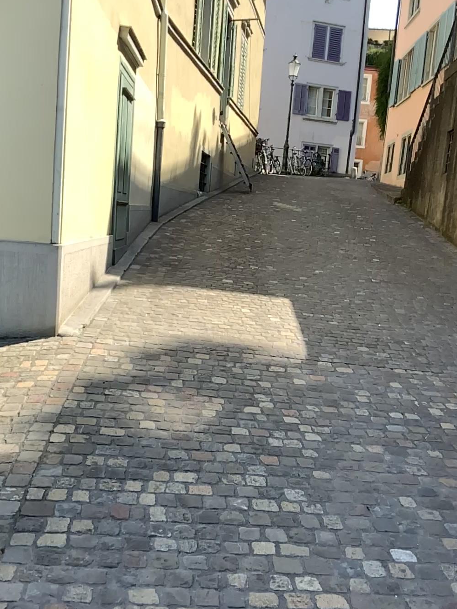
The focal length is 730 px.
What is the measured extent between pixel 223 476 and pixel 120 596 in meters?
0.96

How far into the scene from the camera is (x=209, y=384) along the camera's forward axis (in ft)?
14.3

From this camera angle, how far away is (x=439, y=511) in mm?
3125

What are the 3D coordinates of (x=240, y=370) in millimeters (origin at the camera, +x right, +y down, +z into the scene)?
(78, 424, 4658)

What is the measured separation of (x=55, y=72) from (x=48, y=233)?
1036 millimetres

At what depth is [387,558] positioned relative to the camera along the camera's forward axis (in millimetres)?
2722

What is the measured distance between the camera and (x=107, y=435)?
352cm

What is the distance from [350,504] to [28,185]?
2.98 meters

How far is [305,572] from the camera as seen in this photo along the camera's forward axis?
2586 mm

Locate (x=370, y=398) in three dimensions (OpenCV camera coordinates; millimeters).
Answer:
(869, 571, 4436)

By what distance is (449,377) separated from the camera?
4971 millimetres

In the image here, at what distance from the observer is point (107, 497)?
2947 mm

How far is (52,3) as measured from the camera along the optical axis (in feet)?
15.7

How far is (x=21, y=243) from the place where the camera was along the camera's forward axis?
484 centimetres

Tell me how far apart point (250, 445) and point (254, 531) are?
2.59 ft

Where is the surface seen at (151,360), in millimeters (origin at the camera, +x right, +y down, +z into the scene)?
(-491, 357, 4649)
